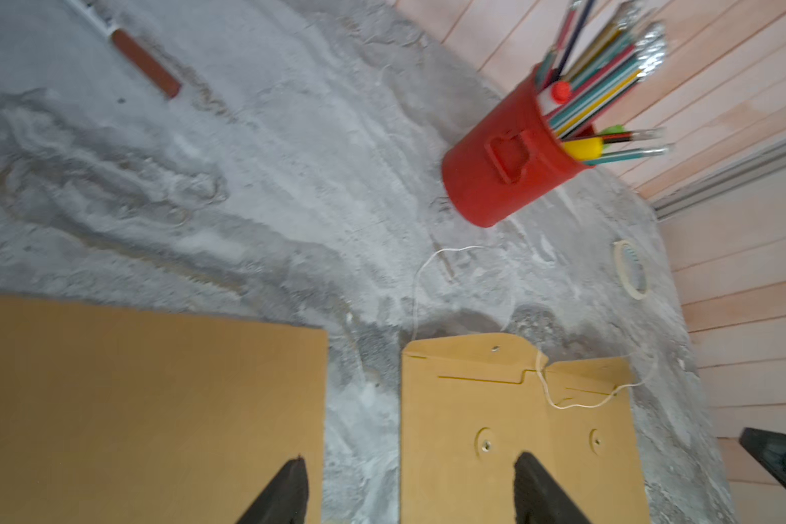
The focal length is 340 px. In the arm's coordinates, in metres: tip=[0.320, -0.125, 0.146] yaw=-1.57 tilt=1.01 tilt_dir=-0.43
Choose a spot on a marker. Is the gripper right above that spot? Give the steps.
Marker: at (134, 53)
Spot straight below the gripper: (282, 452)
Offset right in the picture: about -0.122 m
Offset up in the picture: about 0.211 m
Picture right, in the arm's axes = (cos(yaw), sin(yaw)) = (cos(-1.57), sin(-1.57)) = (0.001, -1.000)
Picture up, in the arm's axes = (-sin(yaw), cos(yaw)) = (1.000, 0.001)
Move = offset right * picture right + offset up * picture up = -0.122 * (0.001, -1.000) + 0.211 * (1.000, 0.001) = (0.211, 0.122) m
New position = tip + move = (0.320, -0.125) + (0.211, 0.122) = (0.531, -0.003) m
Distance to move = sqrt(0.211^2 + 0.122^2) = 0.244 m
Lined up (within 0.02 m)? 0.244 >= 0.02, so no
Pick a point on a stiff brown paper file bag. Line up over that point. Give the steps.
Stiff brown paper file bag: at (477, 414)
Spot straight below the gripper: (282, 452)
Offset right in the picture: about 0.154 m
Offset up in the picture: about 0.023 m
Picture right, in the arm's axes = (cos(yaw), sin(yaw)) = (cos(-1.57), sin(-1.57)) = (0.001, -1.000)
Picture up, in the arm's axes = (-sin(yaw), cos(yaw)) = (1.000, 0.001)
Move = offset right * picture right + offset up * picture up = 0.154 * (0.001, -1.000) + 0.023 * (1.000, 0.001) = (0.023, -0.154) m
New position = tip + move = (0.320, -0.125) + (0.023, -0.154) = (0.343, -0.279) m
Distance to move = sqrt(0.023^2 + (-0.154)^2) = 0.156 m
Lined up before moving (within 0.02 m)? 0.156 >= 0.02, so no
